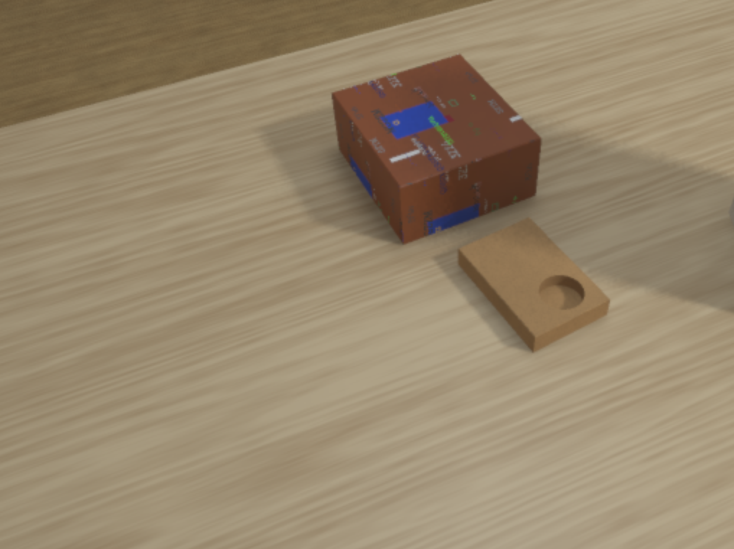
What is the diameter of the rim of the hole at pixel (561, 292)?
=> 2.7 cm
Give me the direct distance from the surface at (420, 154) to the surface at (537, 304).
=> 12.0 cm
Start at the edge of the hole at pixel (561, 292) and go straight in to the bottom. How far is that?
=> 0.9 cm
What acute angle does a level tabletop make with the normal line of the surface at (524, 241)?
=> 90 degrees
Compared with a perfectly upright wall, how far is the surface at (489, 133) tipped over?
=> 90 degrees
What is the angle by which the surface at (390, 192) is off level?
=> 90 degrees
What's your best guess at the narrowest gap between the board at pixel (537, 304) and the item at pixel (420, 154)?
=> 2.7 cm
